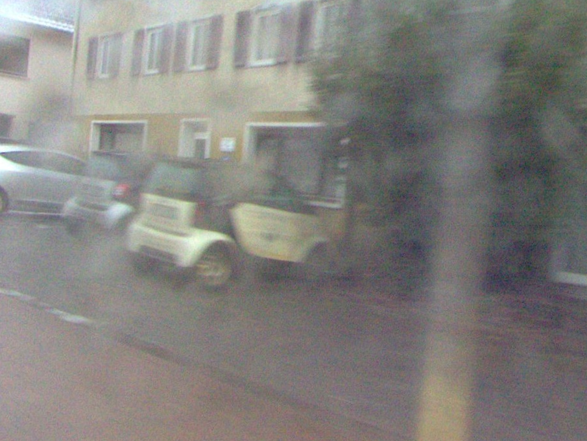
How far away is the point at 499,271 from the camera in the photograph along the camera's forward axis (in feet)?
25.1

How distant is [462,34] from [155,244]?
5957 millimetres

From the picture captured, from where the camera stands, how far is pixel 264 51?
14.6 metres

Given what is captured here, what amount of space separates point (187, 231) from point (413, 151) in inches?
112

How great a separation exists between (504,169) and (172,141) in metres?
11.1

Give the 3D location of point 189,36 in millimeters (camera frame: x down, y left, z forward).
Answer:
(-4439, 2538, 16685)

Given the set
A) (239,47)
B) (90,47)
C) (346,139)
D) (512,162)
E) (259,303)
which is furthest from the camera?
(90,47)

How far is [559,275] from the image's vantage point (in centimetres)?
843

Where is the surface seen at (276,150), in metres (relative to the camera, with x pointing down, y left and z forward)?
(-1.48, 0.33, 14.34)

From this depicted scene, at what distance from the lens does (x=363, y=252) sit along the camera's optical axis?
11718mm

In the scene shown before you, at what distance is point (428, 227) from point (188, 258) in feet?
9.42

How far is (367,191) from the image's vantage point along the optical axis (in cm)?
883

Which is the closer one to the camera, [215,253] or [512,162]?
[512,162]

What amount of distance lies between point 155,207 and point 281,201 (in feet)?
5.08

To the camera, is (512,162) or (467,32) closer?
(467,32)

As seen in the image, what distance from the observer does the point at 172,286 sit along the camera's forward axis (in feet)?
26.9

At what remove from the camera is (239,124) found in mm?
14891

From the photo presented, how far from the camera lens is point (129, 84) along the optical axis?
1886cm

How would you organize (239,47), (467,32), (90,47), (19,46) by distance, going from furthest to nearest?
1. (19,46)
2. (90,47)
3. (239,47)
4. (467,32)

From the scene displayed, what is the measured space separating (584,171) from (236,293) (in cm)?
466

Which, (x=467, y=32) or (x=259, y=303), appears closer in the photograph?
(x=467, y=32)

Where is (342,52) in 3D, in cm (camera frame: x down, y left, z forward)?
(-201, -62, 798)

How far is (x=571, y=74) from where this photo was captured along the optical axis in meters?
6.37
